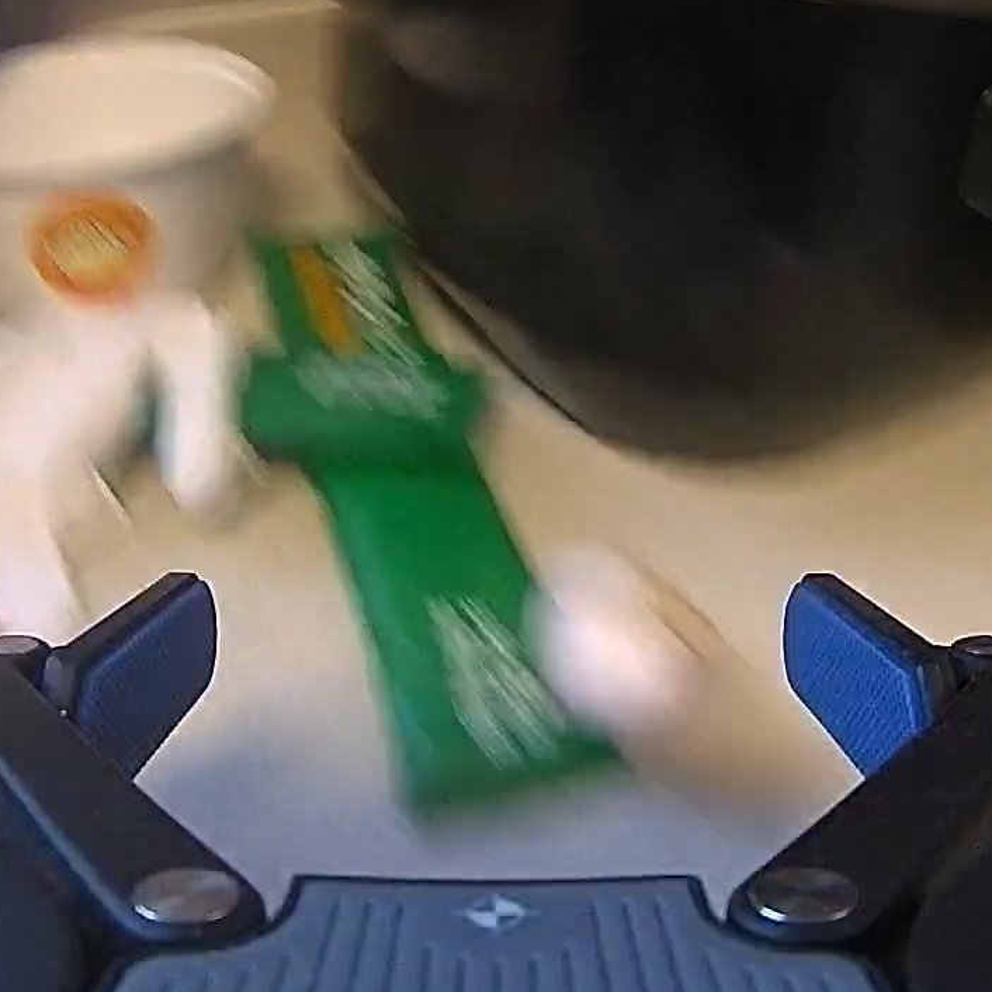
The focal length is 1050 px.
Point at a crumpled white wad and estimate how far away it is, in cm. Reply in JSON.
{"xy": [606, 644], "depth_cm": 23.5}
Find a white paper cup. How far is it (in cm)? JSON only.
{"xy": [92, 174], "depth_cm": 32.5}
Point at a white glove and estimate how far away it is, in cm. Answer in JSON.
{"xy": [58, 440], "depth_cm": 28.2}
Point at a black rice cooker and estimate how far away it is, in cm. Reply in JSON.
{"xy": [711, 61], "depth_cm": 26.7}
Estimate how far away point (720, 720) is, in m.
0.26
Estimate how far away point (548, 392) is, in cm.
36.3
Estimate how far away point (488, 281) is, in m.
0.36
